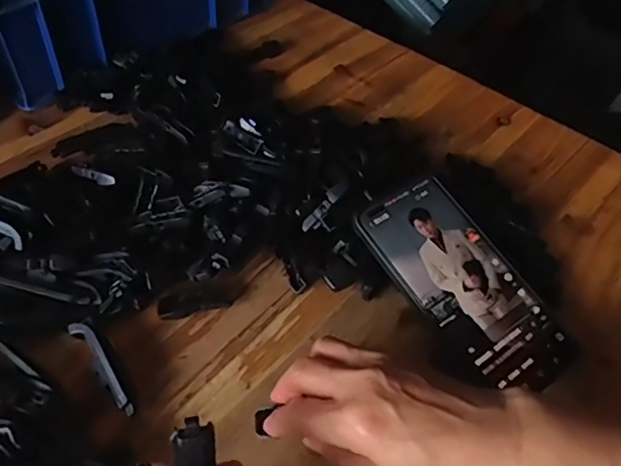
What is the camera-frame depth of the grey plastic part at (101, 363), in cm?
35.3
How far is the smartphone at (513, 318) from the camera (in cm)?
38.8
